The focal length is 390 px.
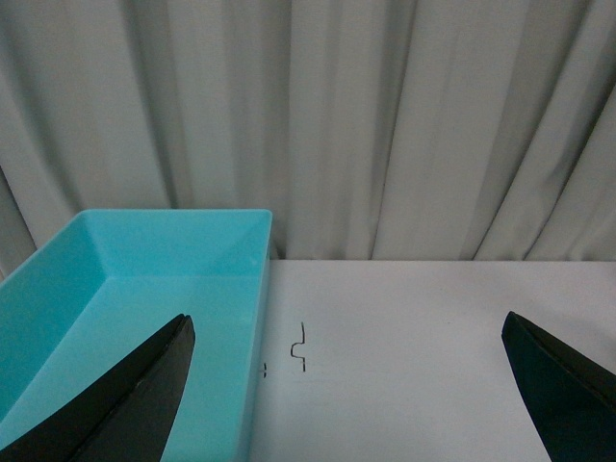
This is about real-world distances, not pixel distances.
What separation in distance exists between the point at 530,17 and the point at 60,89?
20.24 inches

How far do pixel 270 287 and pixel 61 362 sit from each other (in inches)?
9.65

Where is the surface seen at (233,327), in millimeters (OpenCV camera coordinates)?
(-86, 105, 443)

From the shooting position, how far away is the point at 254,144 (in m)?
0.469

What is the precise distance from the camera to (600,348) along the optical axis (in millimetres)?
435

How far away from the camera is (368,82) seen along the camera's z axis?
16.41 inches

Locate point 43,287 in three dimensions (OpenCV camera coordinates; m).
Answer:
(-0.282, 0.054, 0.406)

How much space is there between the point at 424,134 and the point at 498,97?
0.280 ft

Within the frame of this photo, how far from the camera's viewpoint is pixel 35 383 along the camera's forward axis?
37.7 centimetres

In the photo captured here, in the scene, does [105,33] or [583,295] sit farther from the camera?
[583,295]

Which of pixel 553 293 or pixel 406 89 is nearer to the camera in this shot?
pixel 406 89

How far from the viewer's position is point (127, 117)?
1.416 ft

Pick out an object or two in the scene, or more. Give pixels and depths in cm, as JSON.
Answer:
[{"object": "turquoise bin", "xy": [232, 290], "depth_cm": 49.8}, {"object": "pale grey pleated curtain", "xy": [385, 126], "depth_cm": 46.0}]

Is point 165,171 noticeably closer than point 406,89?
No

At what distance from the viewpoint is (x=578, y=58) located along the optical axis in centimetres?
39.9

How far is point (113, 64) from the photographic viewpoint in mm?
399

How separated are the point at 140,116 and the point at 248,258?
212mm

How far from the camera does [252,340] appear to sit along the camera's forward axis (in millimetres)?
311
